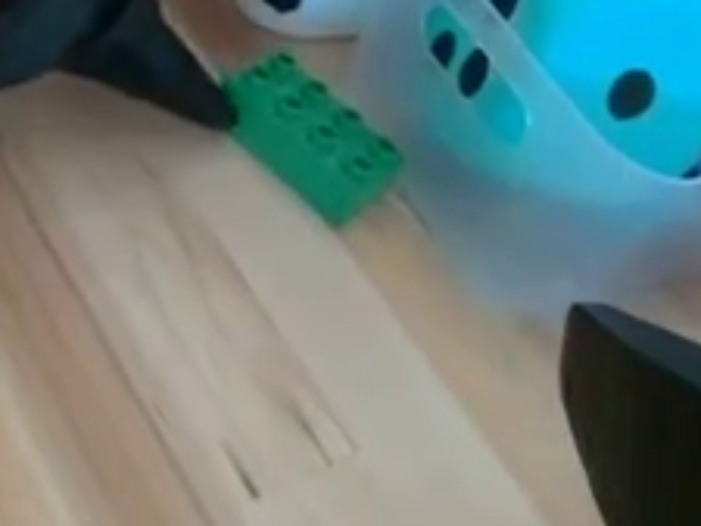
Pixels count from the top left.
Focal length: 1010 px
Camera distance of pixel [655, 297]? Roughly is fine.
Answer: 41 centimetres.
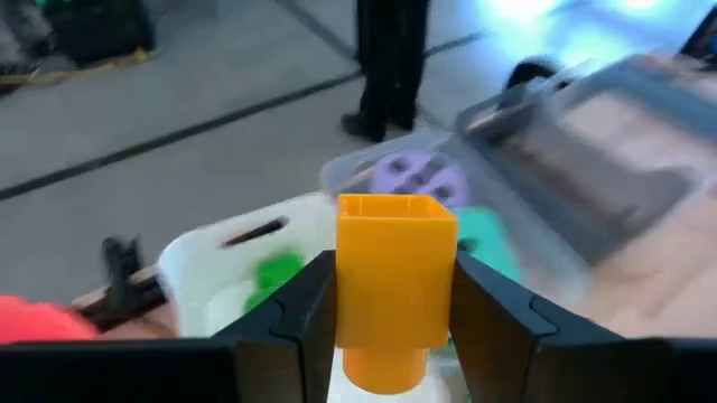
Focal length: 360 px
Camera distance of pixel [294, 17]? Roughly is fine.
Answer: 264 centimetres.
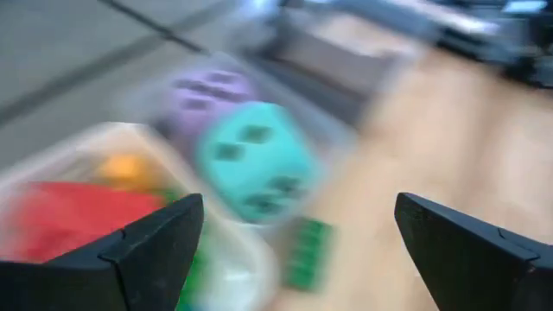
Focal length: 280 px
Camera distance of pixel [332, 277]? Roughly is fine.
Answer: 26 centimetres.
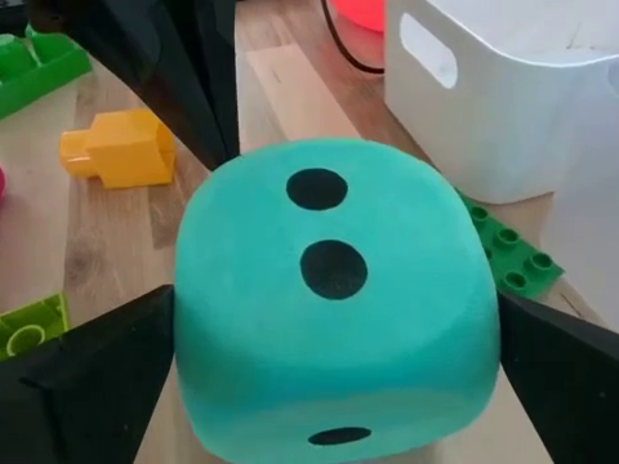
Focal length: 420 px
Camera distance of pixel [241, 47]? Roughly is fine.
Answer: 34 centimetres.
